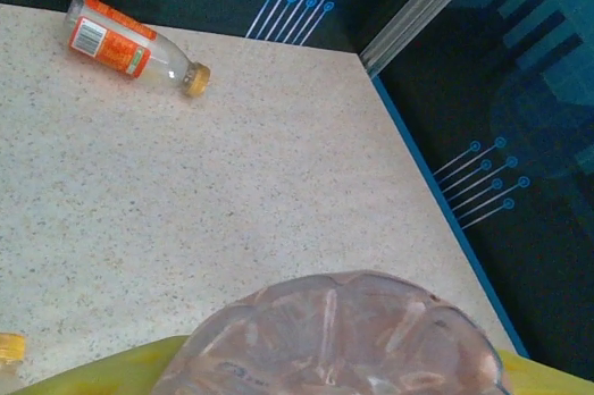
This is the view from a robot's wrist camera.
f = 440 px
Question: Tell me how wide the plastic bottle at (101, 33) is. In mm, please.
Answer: 55

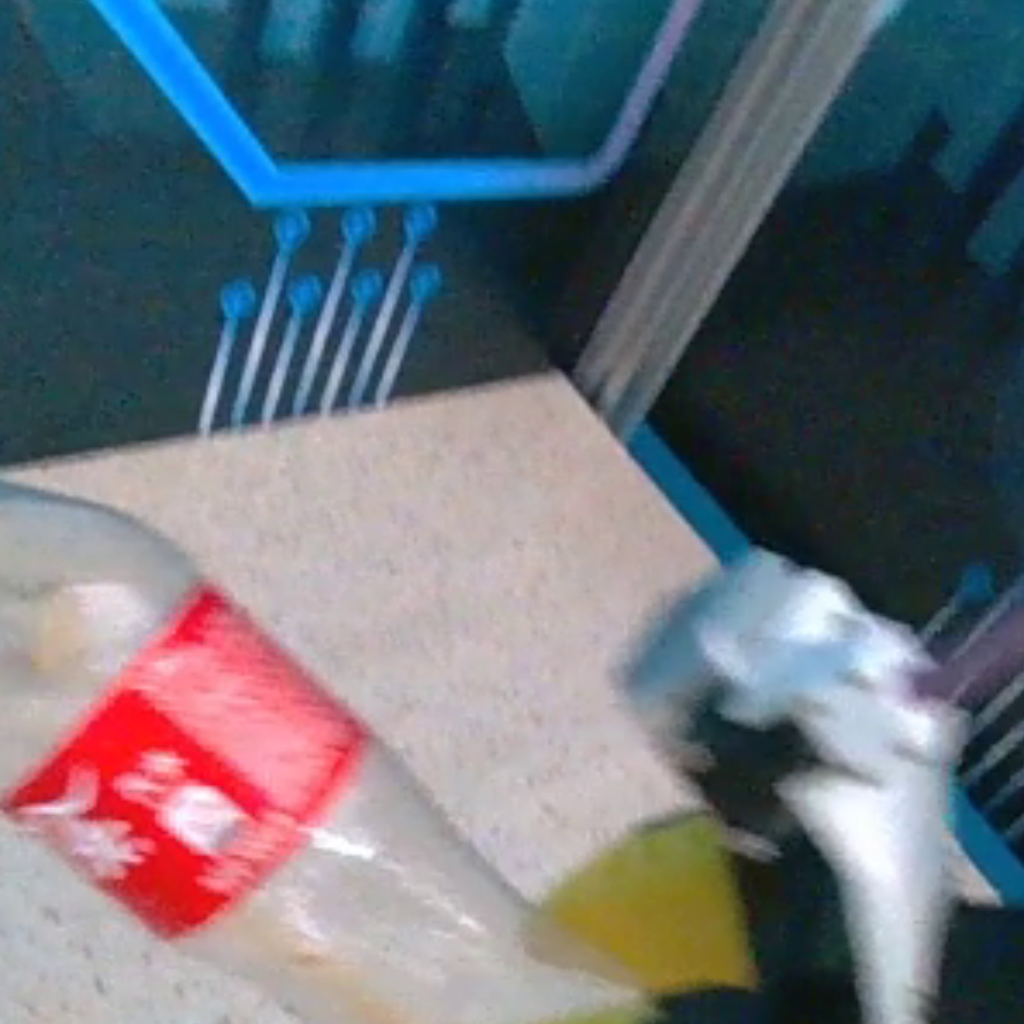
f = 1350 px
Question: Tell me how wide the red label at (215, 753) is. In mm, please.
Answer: 56

